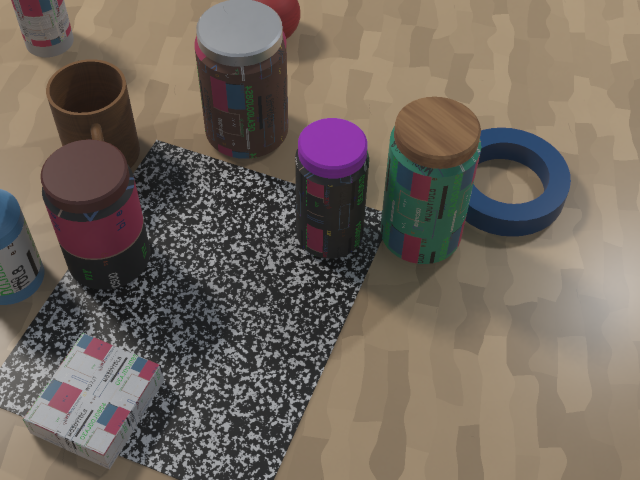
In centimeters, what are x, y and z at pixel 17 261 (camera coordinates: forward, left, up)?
(78.3, 25.3, -1.8)

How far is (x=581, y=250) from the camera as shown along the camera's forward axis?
0.860m

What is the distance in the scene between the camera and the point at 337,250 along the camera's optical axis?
833mm

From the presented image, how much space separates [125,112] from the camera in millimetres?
863

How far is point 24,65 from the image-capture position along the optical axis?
996 mm

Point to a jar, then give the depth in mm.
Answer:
(429,179), 746 mm

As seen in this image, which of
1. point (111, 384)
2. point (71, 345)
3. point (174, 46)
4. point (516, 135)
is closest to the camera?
point (111, 384)

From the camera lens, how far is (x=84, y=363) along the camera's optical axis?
75.3cm

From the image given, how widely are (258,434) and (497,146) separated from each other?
369 mm

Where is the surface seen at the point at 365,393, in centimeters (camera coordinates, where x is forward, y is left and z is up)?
(77.1, -3.8, -12.7)

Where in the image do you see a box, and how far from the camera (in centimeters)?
[95,400], 73.3 centimeters

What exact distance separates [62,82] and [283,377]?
1.146 ft

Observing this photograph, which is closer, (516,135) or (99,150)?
(99,150)

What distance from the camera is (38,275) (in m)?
0.822

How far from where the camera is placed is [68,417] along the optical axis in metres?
0.724

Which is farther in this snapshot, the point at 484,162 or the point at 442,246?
the point at 484,162

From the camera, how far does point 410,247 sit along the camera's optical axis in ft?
2.703

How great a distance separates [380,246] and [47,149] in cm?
34.6

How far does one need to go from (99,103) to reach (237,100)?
0.513ft
